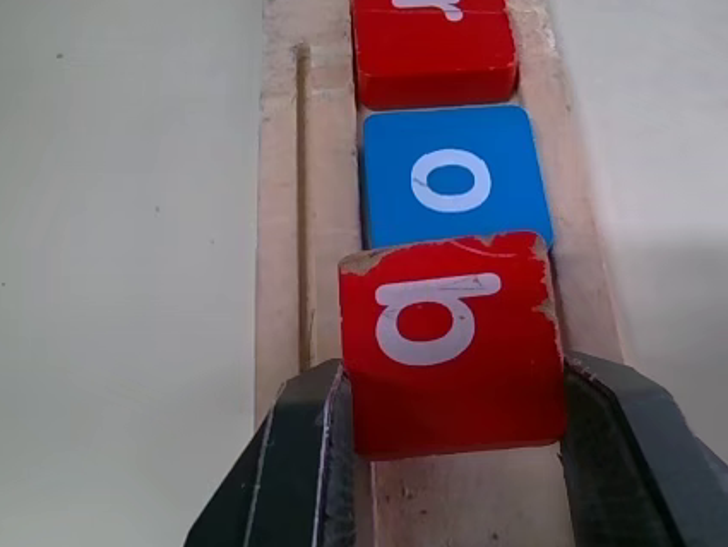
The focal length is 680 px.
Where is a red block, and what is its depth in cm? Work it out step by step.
Location: (451, 331)
Opposite edges: (343, 358), (557, 334)
Size in pixels = sqrt((557 - 343)^2 + (358 - 334)^2) = 215 px
True size: about 3.0 cm
Depth = focal length * true size / size in pixels = 680 * 3.0 / 215 = 9.5 cm
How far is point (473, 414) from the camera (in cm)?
9.1
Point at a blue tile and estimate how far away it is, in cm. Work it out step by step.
Location: (451, 172)
Opposite edges: (363, 177), (540, 175)
Size in pixels = sqrt((540 - 363)^2 + (177 - 175)^2) = 177 px
True size: about 3.0 cm
Depth = focal length * true size / size in pixels = 680 * 3.0 / 177 = 11.5 cm
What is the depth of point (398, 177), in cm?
11.4
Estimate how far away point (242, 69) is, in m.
0.136
